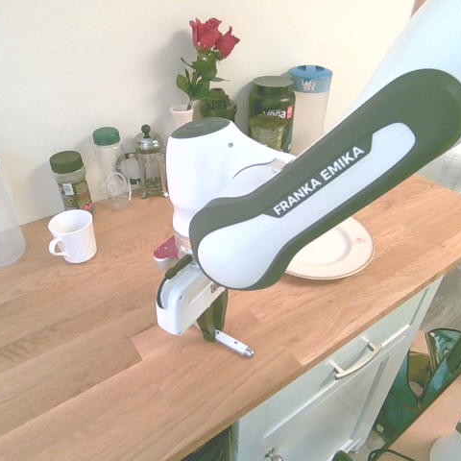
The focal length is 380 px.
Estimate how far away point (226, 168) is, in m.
0.413
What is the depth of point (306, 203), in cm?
29.4
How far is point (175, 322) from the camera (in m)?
0.471
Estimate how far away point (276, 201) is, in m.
0.301
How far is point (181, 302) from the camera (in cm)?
46.5
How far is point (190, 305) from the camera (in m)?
0.489
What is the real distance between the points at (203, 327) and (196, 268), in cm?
14.2
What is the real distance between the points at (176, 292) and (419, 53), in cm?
33.8
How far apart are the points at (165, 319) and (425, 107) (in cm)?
36.4
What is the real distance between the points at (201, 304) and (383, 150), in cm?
32.6
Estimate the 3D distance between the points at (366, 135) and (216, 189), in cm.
19.3
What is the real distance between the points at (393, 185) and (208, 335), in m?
0.403
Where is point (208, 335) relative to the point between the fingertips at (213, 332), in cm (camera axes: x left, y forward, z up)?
0.7, -2.2, 0.1
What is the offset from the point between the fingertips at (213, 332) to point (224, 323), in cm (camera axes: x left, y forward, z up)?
-1.7, -0.4, 1.7
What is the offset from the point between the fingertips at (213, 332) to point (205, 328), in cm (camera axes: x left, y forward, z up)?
1.3, -3.0, 1.4
